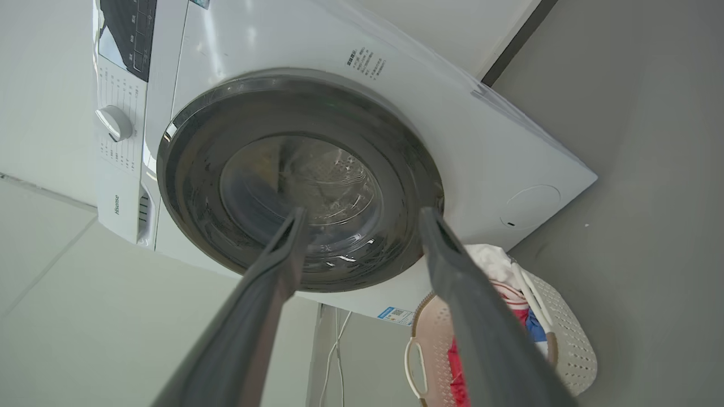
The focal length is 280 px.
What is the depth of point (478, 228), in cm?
56.6
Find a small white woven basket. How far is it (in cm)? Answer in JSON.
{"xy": [572, 356], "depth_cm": 36.8}
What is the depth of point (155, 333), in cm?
109.1
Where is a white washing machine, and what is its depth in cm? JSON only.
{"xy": [280, 106], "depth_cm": 36.4}
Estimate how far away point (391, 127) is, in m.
0.368
